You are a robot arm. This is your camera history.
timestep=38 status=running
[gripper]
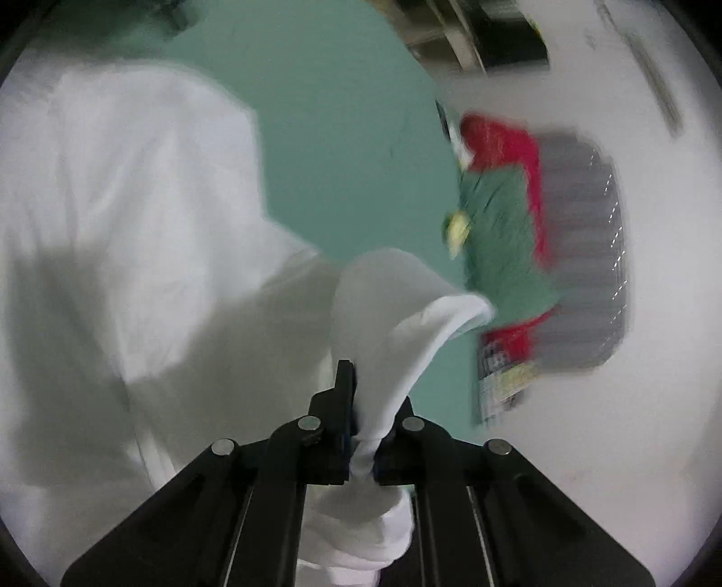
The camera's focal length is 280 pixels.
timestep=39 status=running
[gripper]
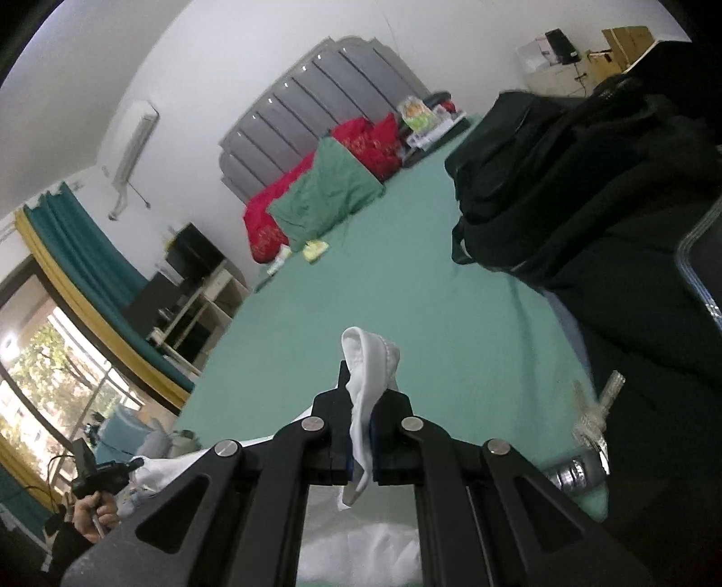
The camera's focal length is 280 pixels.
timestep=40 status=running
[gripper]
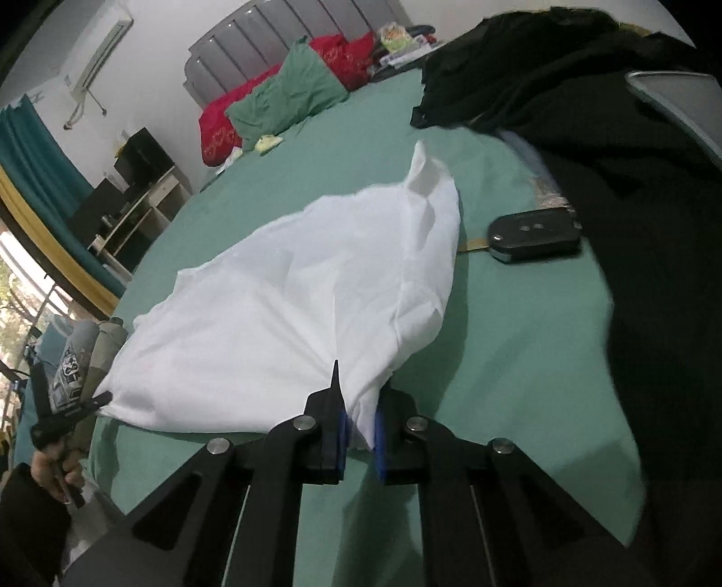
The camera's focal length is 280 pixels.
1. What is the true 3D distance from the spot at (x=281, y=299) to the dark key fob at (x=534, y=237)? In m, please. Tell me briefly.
About 0.183 meters apart.
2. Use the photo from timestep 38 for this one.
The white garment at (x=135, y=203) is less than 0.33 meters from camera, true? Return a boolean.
true
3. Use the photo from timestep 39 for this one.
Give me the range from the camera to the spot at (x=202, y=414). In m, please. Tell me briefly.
Somewhere near 0.723 meters.
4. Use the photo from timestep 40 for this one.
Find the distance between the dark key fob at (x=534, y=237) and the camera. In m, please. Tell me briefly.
Roughly 0.144 meters.
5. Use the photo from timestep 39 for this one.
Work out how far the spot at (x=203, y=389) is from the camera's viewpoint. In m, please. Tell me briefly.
About 0.882 meters from the camera.
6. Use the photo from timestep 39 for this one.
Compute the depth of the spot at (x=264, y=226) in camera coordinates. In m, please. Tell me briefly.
Depth: 1.511 meters.
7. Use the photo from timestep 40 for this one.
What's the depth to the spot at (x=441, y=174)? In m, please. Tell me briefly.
I'd estimate 0.218 meters.
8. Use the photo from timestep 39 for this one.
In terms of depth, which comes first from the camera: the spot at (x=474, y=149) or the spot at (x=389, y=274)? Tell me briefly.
It's the spot at (x=474, y=149).
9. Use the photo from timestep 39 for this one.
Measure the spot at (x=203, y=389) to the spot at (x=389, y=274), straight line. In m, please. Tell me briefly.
I'd say 0.827 meters.
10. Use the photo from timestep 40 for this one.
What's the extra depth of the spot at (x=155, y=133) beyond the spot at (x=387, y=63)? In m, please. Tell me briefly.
Roughly 0.575 meters farther from the camera.
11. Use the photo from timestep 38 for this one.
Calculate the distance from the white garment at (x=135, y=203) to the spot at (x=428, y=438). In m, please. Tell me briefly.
Close to 0.241 meters.
